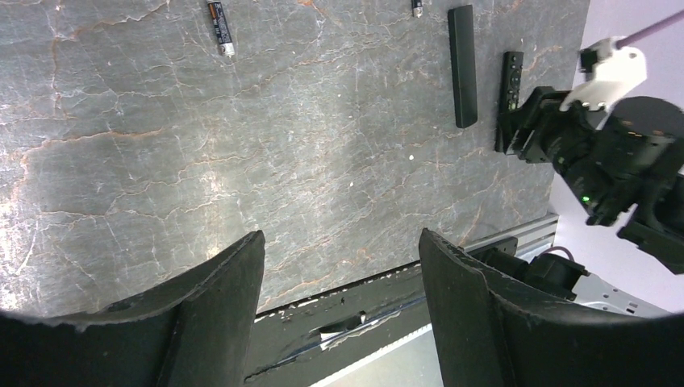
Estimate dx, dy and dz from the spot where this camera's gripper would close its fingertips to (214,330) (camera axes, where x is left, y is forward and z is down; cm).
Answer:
(3.3, -5.8, 1.7)

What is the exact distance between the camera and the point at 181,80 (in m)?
0.26

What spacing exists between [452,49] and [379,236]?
25.3 centimetres

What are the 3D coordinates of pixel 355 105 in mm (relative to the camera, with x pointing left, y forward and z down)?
(-8, 365, -93)

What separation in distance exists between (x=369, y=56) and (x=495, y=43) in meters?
0.24

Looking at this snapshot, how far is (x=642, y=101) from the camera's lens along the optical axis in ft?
1.02

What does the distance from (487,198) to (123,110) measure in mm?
524

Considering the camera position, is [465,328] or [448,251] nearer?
[465,328]

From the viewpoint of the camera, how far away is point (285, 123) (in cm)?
32.0

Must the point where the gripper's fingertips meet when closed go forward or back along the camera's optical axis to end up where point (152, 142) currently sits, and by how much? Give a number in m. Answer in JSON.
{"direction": "forward", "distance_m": 0.107}

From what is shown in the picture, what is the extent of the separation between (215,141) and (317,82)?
0.11 m

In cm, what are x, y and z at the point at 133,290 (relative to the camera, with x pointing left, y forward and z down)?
(16.9, 27.2, 7.7)

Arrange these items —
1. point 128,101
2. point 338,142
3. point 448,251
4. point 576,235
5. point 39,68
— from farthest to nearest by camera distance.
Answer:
point 576,235 > point 338,142 > point 128,101 > point 39,68 > point 448,251

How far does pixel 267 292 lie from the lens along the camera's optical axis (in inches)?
13.80

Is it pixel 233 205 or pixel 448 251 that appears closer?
pixel 448 251

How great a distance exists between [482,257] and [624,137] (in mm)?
334

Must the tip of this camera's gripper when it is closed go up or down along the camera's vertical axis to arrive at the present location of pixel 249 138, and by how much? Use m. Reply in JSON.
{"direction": "up", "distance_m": 0.068}

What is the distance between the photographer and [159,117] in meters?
0.26

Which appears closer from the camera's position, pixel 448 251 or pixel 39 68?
pixel 448 251

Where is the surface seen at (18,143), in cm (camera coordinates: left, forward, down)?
(20.2, 21.1, -3.1)

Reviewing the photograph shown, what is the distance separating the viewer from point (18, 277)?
0.743 feet

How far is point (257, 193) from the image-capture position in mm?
319

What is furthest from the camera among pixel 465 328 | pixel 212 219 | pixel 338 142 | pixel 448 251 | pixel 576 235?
pixel 576 235

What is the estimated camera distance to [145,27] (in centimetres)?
23.7

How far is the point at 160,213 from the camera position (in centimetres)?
27.1

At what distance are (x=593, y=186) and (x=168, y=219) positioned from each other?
1.305 feet

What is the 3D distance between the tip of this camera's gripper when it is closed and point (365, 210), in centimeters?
26.2
